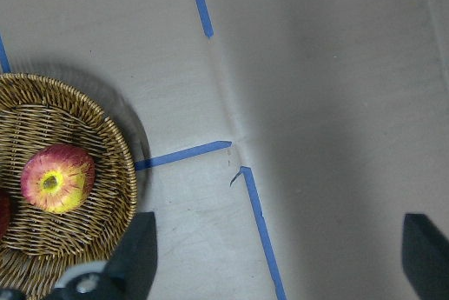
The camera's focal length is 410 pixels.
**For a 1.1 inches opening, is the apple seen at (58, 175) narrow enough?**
No

